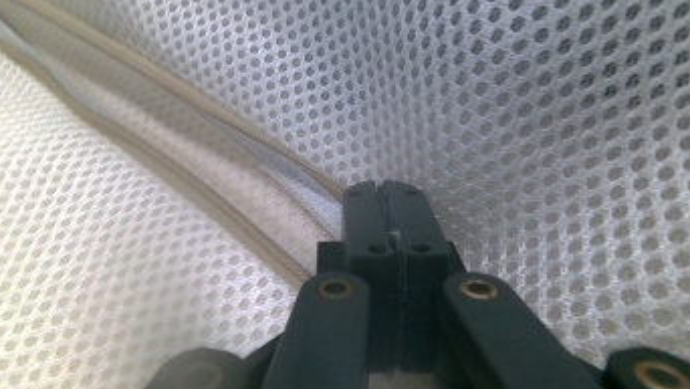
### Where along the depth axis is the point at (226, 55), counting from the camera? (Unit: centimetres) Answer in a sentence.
The point at (226, 55) lies at roughly 17.0 cm from the camera.

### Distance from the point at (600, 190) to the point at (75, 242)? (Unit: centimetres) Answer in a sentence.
The actual distance between the point at (75, 242) and the point at (600, 190) is close to 17.2 cm.

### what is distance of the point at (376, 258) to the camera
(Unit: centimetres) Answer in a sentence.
The distance from the camera to the point at (376, 258) is 8.5 cm.

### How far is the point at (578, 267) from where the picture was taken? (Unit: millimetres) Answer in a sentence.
The camera sees the point at (578, 267) at a depth of 107 mm.

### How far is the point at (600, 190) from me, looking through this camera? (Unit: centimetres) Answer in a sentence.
In this image, the depth of the point at (600, 190) is roughly 10.7 cm.

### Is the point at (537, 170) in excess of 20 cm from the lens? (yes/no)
no

